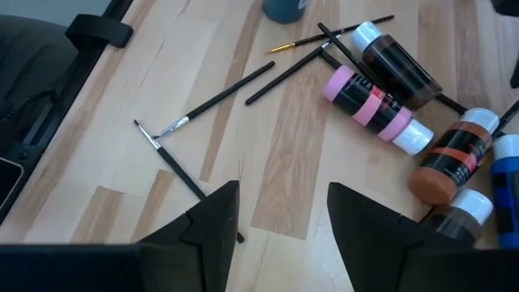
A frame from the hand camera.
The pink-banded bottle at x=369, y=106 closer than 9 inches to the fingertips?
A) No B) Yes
B
